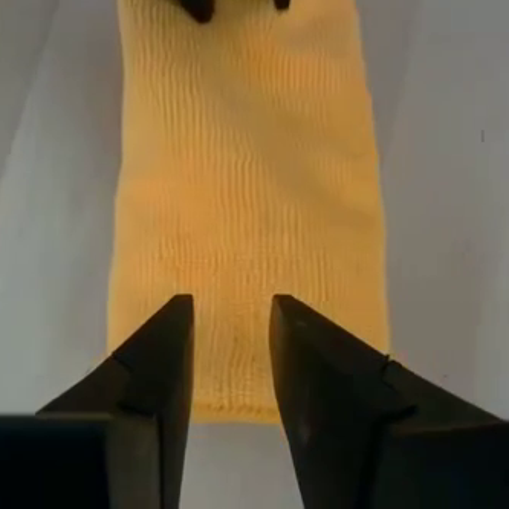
hand lateral shift for the cloth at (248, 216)	Right: 0.008m.
TCP advance needed to reach the cloth	0.046m.
Image vertical correction to aim the fingers at the cloth	Up.
